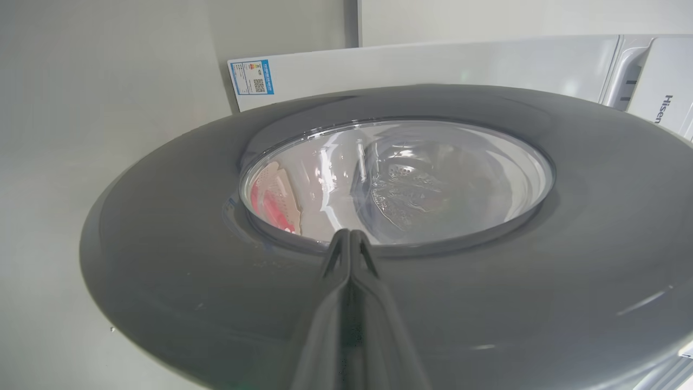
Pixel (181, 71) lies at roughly 0.463 m from the camera.
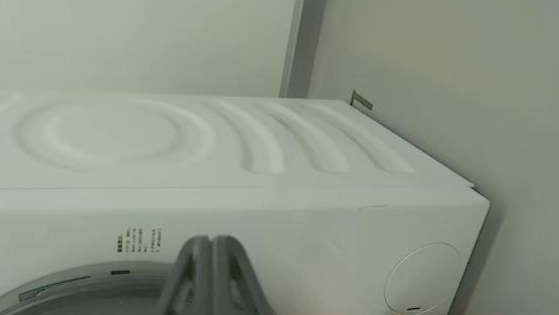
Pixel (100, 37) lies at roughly 1.052 m from the camera.
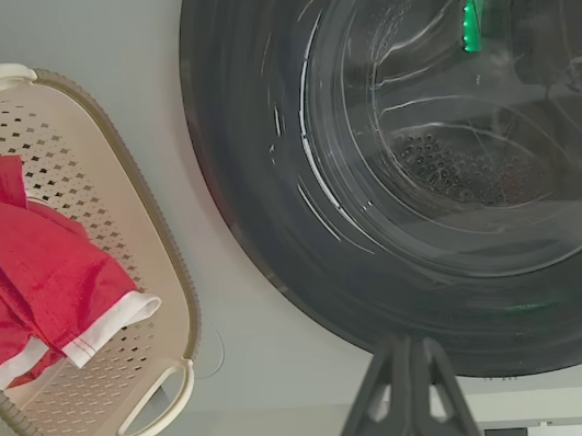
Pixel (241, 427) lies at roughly 0.889 m from the camera.
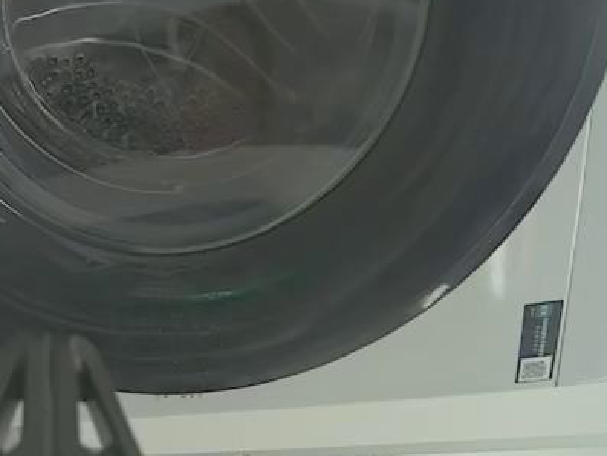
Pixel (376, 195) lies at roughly 0.506 m from the camera.
